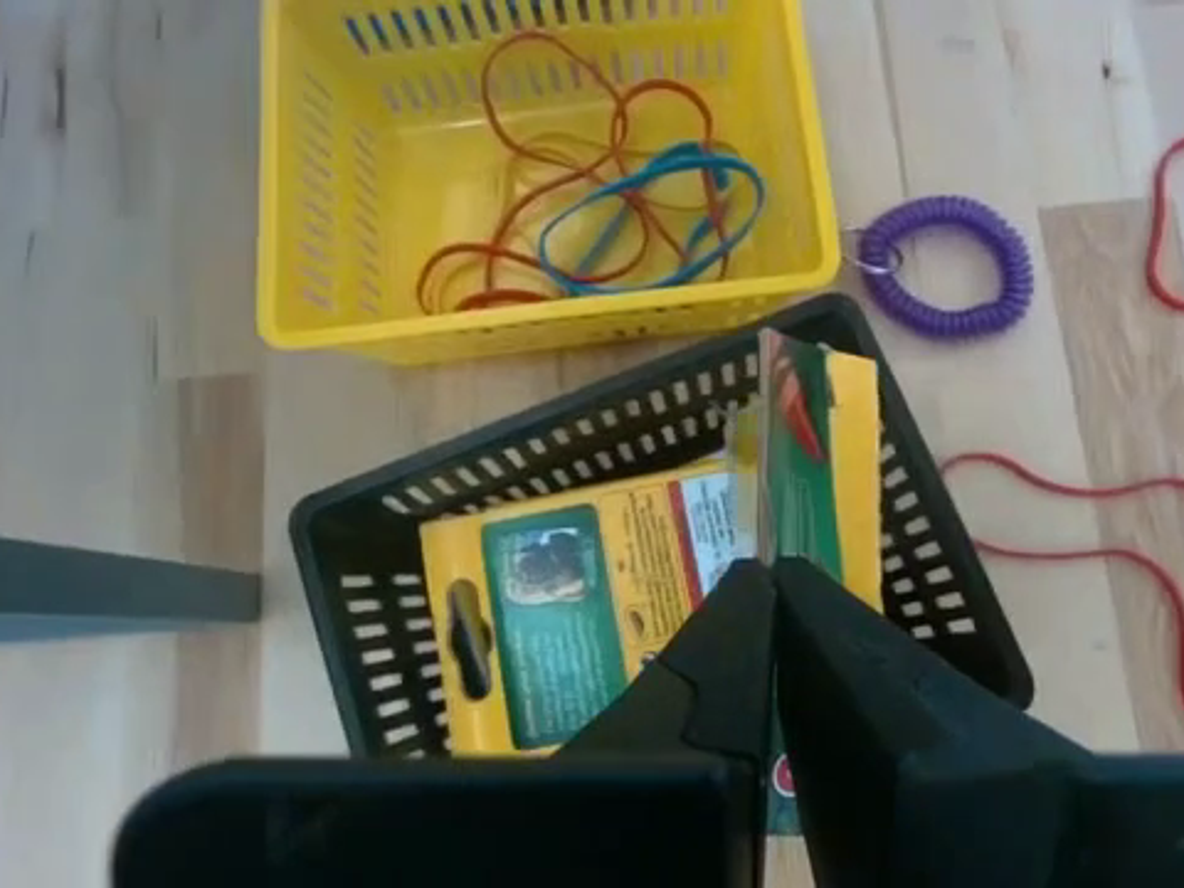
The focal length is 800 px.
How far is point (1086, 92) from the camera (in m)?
0.278
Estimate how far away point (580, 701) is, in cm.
21.6
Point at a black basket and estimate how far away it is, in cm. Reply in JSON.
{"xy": [630, 427], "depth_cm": 21.8}
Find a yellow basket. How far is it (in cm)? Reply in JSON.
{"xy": [388, 173], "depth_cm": 27.0}
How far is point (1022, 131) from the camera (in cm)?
27.5
